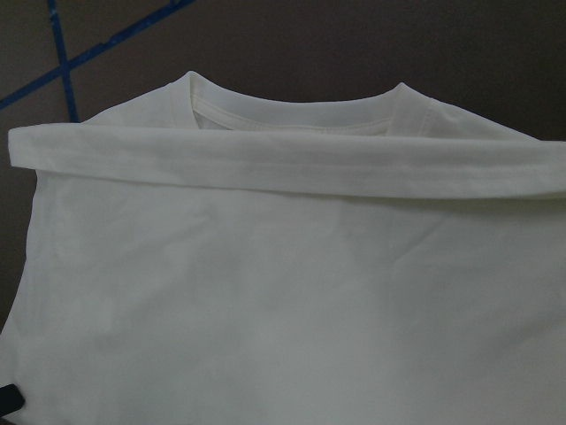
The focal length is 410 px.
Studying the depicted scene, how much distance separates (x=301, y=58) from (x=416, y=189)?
4.99 inches

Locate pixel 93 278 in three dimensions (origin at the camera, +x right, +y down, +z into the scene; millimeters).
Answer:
(-163, 57, 349)

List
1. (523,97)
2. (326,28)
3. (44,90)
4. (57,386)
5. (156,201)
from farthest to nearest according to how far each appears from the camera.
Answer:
(44,90), (57,386), (156,201), (326,28), (523,97)

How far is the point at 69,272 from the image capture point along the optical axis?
1.179ft

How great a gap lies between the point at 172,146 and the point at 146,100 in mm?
58

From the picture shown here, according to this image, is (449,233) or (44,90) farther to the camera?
(44,90)

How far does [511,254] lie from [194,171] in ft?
0.734

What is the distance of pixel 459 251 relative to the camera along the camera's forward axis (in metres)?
0.254

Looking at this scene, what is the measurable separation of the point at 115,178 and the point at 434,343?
274 mm

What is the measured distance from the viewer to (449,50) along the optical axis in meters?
0.264

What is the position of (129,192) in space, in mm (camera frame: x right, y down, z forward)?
(-129, -15, 341)

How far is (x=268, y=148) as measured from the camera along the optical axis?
28.6 cm

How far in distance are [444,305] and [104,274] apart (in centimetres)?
26.6

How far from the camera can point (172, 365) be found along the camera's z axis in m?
0.313

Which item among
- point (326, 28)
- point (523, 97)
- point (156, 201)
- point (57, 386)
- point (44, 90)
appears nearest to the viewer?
point (523, 97)

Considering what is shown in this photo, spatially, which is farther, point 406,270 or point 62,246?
point 62,246

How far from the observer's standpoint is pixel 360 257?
273 mm

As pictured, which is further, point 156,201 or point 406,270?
point 156,201

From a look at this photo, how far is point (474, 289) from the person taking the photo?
0.815 ft

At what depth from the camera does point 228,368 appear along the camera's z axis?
11.71 inches

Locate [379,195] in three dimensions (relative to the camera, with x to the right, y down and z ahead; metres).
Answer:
(0.063, -0.010, 0.268)

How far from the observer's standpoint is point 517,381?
0.777 feet

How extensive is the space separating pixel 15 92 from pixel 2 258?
0.164 metres
